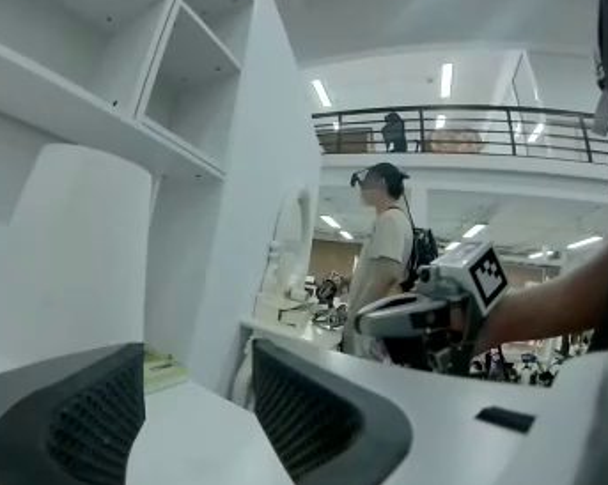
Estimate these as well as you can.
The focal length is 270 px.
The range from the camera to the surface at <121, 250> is 0.178 m.
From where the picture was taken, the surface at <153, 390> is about 0.455 m away.
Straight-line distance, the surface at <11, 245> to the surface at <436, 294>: 0.458 m.
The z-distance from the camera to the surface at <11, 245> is 0.121 m.
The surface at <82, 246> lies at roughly 0.149 m from the camera.
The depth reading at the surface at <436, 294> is 0.357 m.
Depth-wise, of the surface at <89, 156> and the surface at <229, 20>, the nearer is the surface at <89, 156>.
